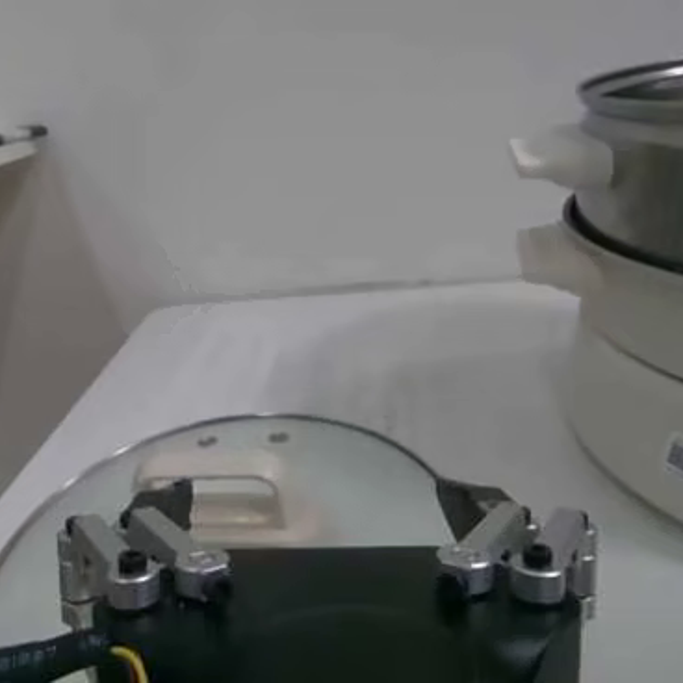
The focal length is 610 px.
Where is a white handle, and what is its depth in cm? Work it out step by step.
Position in the image: (561, 154)
Endpoints: (513, 156), (611, 156)
Apparent size = 611 - 513 = 98 px
True size: about 4.8 cm
Distance from the camera = focal length * true size / apparent size = 610 * 4.8 / 98 = 29.9 cm
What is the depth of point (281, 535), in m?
0.33
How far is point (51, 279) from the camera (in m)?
0.75
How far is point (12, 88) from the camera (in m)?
0.66
